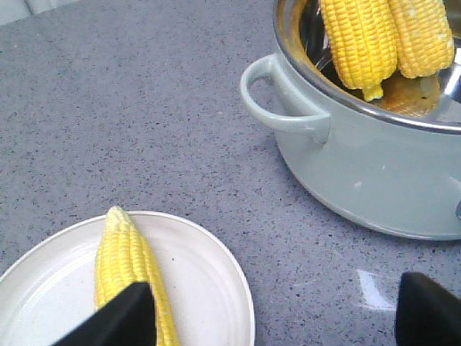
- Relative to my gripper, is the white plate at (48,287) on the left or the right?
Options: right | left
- left
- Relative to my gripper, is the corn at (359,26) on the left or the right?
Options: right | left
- right
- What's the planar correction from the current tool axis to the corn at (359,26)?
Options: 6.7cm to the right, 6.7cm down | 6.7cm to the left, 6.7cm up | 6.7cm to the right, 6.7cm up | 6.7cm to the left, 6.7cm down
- 6.7cm to the right, 6.7cm up
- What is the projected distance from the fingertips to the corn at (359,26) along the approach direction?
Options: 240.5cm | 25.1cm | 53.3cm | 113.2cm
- 25.1cm
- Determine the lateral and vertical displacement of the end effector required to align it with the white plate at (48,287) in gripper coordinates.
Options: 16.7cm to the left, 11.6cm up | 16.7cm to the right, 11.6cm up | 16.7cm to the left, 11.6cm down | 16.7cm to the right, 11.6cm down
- 16.7cm to the left, 11.6cm down
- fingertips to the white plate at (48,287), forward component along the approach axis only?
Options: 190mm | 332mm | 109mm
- 190mm
